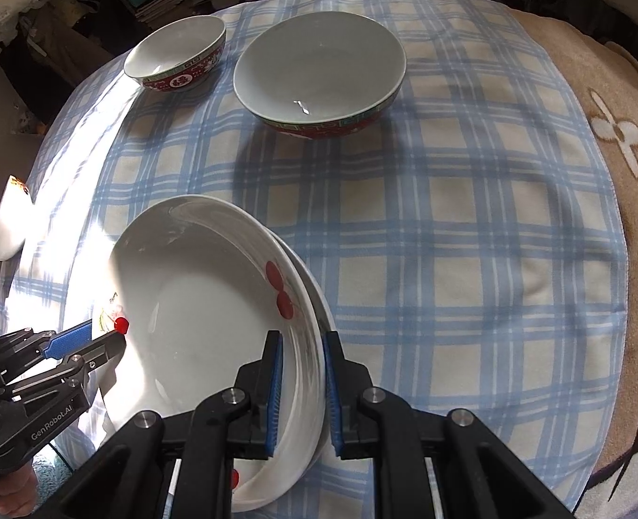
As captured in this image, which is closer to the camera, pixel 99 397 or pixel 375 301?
pixel 375 301

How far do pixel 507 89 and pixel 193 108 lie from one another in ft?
0.908

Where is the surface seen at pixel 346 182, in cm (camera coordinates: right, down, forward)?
(1.8, -4.9, 18.2)

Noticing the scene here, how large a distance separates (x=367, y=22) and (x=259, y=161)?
0.133 metres

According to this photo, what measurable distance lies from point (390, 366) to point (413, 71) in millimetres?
219

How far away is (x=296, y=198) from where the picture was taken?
7.37 inches

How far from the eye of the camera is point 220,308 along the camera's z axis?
0.156 m

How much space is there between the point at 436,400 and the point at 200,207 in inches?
6.65

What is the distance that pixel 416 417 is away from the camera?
6.9cm

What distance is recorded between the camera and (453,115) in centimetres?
17.4

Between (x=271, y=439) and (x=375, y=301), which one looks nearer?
(x=271, y=439)

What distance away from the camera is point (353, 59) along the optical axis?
170mm

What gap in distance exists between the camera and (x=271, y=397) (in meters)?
0.076

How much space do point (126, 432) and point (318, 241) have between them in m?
0.144

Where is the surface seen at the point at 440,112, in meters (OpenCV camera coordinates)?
(0.088, -0.105, 0.177)

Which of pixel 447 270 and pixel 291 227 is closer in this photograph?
pixel 447 270

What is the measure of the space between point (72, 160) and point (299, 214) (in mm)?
340

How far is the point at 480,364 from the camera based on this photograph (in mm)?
139

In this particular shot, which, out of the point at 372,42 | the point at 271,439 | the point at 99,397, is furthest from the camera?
the point at 99,397

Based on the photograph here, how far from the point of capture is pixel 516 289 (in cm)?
14.4

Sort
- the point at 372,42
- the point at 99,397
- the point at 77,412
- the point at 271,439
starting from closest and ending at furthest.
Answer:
the point at 271,439 < the point at 77,412 < the point at 372,42 < the point at 99,397

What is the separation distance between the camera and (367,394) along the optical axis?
7.4 centimetres

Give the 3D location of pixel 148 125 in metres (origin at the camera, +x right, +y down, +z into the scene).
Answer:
(-0.172, -0.139, 0.237)
